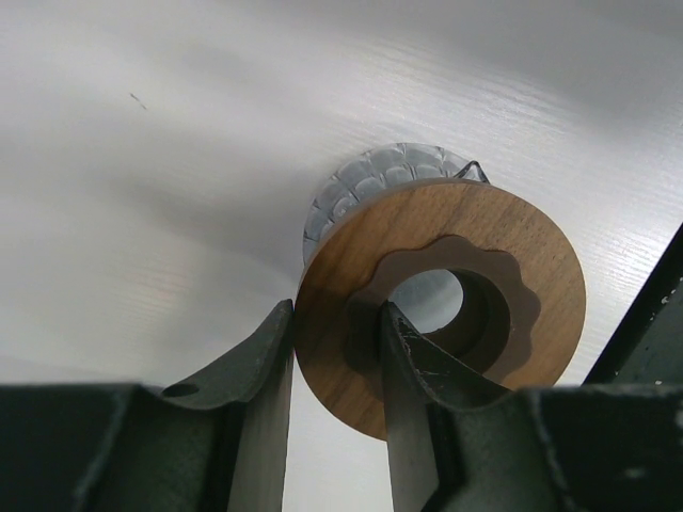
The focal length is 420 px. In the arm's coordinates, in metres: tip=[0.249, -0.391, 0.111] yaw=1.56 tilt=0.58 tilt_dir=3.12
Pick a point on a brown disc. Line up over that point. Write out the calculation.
Brown disc: at (513, 260)
Where the gripper would land: (339, 308)
Gap right in the picture ≈ 0.055 m
Gap up in the picture ≈ 0.023 m
Picture right, in the arm's axes = (cos(yaw), sin(yaw)) = (cos(1.56), sin(1.56)) = (0.011, 1.000)
Picture up, in the arm's axes = (-sin(yaw), cos(yaw)) = (-1.000, 0.011)
Move = gap right · picture right + gap up · picture up = 0.055 · (0.011, 1.000) + 0.023 · (-1.000, 0.011) = (-0.022, 0.055) m
Goal = tip + move = (0.249, -0.391) + (-0.022, 0.055) = (0.227, -0.336) m
Length of the move = √((-0.022)² + 0.055²) = 0.059 m
Lined up before the move (within 0.02 m)? 0.059 ≥ 0.02, so no
